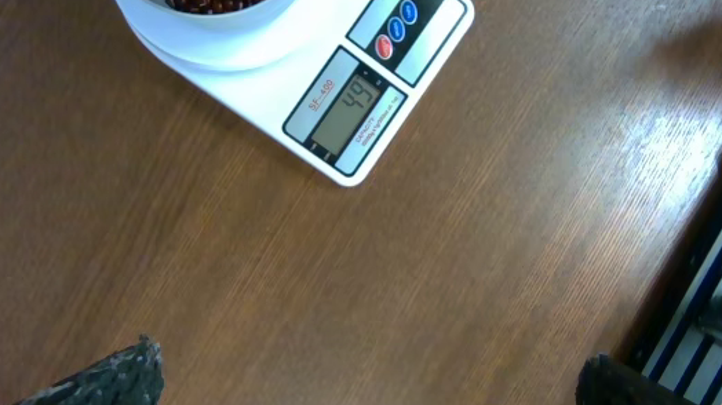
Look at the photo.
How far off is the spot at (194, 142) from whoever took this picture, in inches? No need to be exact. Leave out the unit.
12

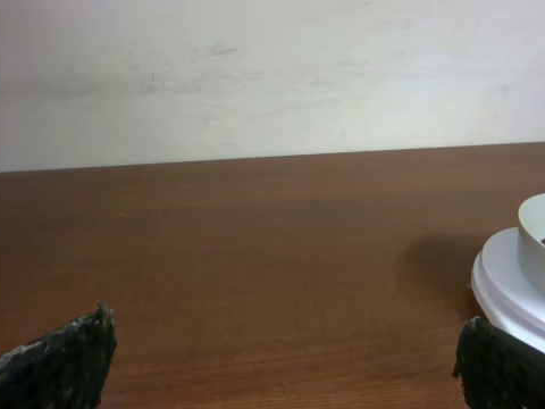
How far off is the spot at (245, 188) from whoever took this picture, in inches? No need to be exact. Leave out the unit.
21

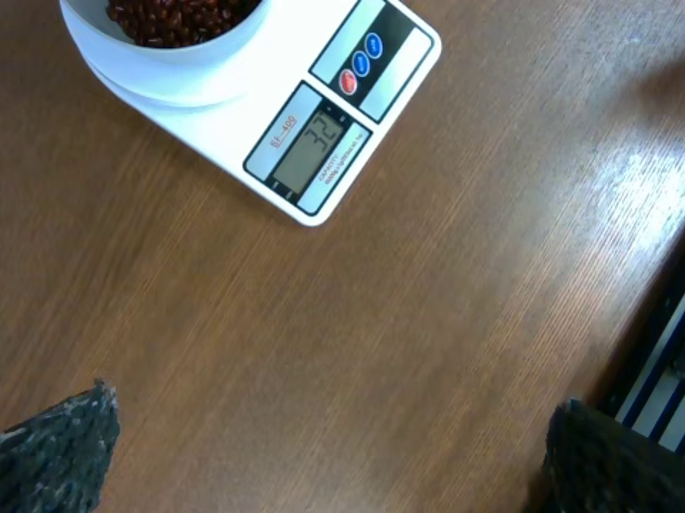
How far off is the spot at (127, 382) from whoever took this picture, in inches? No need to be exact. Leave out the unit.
12

